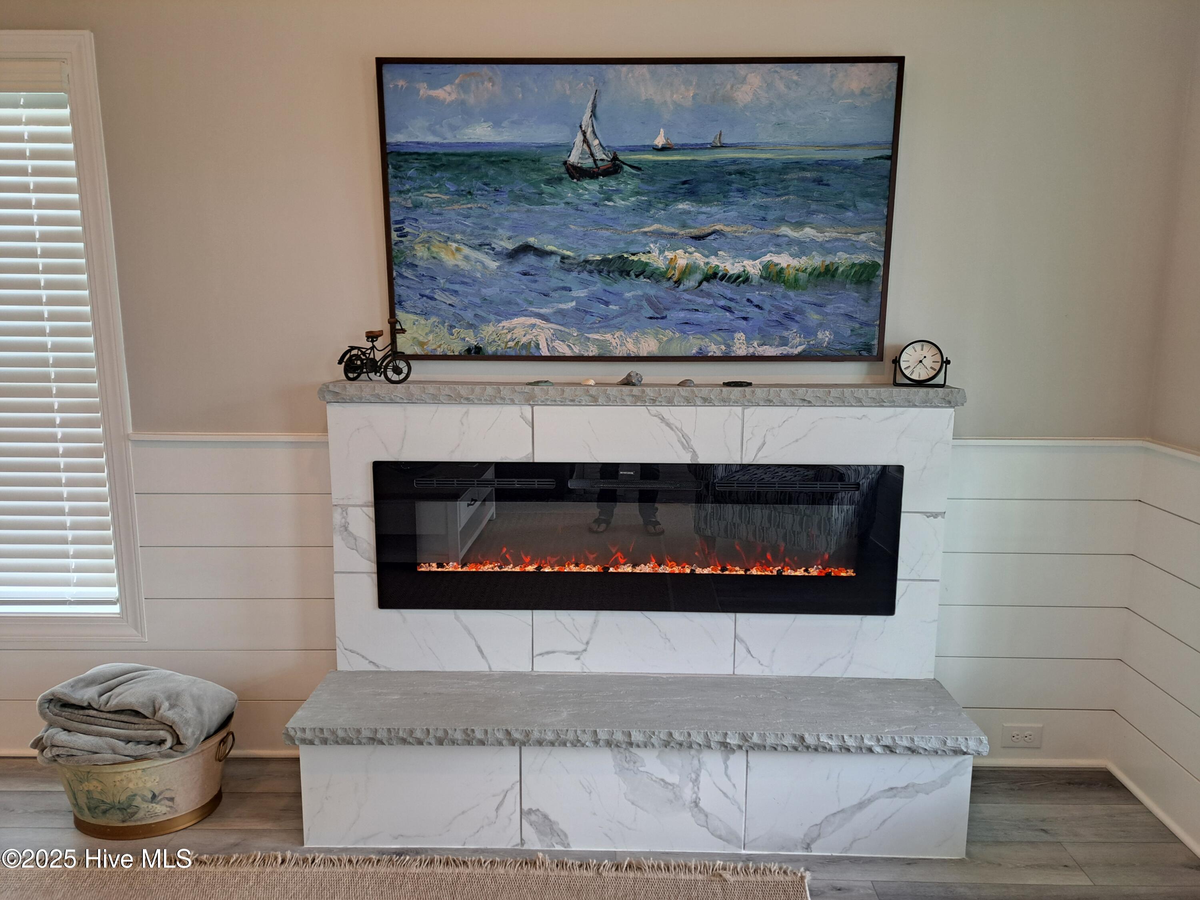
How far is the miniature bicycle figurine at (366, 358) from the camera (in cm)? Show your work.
Endpoints: (338, 362), (410, 362)
Physical span ≈ 20.8 cm
Apparent span = 410 - 338 = 72 px
Focal length ≈ 830 px
Distance = focal length × physical span / apparent span = 830 × 20.8 / 72 = 239.8 cm
